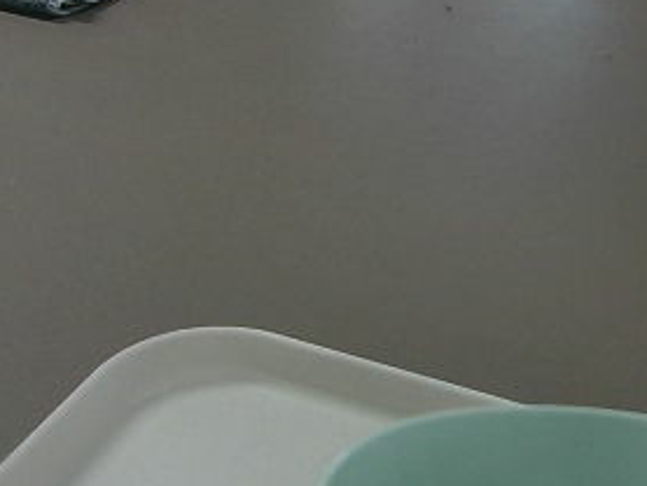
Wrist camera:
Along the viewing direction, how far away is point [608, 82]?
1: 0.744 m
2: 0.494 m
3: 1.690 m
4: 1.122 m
2: 0.494 m
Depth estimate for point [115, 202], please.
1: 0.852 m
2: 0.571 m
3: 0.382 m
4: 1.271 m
3: 0.382 m
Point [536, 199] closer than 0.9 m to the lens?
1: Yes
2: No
1: Yes
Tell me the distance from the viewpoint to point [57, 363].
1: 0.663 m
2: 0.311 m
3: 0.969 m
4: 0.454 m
2: 0.311 m
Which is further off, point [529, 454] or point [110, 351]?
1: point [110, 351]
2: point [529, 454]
1: point [110, 351]
